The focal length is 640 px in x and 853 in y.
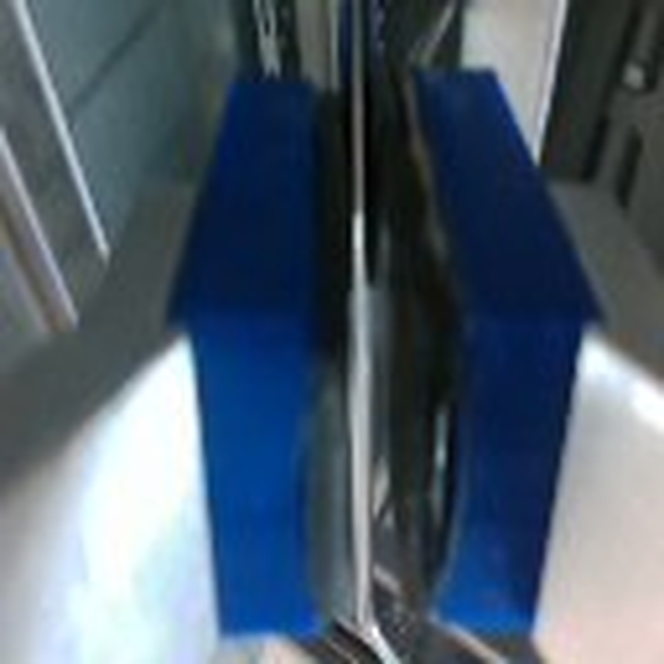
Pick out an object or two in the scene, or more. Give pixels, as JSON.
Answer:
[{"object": "oven tray handle", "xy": [360, 313]}]

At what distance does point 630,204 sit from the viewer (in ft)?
0.66

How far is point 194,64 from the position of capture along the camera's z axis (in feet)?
0.54

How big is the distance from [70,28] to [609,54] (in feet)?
0.58

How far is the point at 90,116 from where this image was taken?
0.14 m

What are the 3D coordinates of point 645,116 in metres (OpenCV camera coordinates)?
(0.105, -0.054, 0.216)

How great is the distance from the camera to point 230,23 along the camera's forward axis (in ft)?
0.57

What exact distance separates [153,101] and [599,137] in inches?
5.60

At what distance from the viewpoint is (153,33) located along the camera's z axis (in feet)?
0.48

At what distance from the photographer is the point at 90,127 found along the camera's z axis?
13.5cm

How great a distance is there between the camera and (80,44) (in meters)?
0.13

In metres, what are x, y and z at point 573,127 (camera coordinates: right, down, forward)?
(0.078, -0.049, 0.209)

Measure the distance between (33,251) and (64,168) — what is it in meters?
0.01

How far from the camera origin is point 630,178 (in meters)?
0.20

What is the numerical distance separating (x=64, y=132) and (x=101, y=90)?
1.4cm
